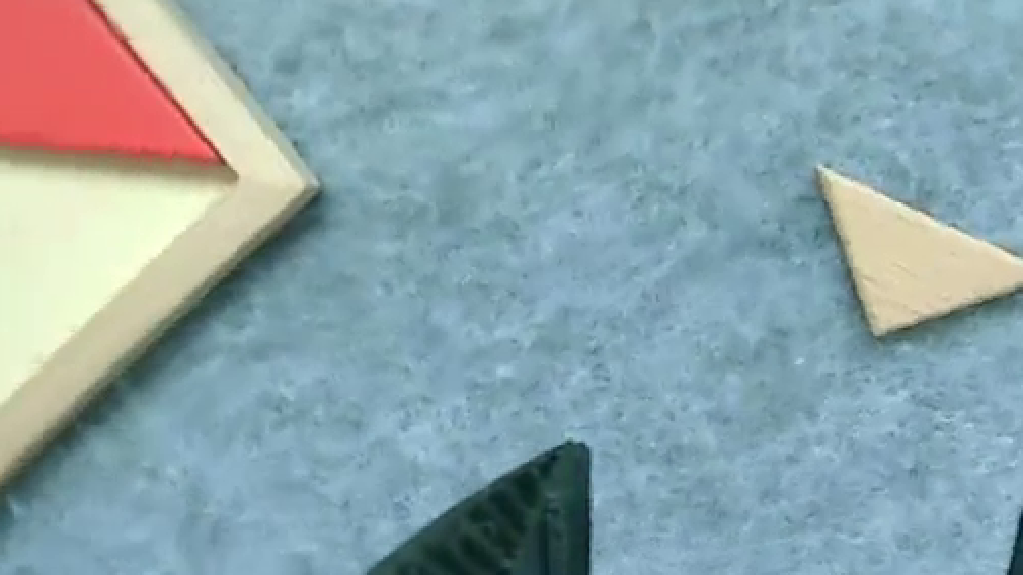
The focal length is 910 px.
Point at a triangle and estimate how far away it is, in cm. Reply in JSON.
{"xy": [916, 260], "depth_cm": 17.1}
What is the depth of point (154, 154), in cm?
17.6
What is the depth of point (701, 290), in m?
0.183
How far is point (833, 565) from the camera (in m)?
0.190
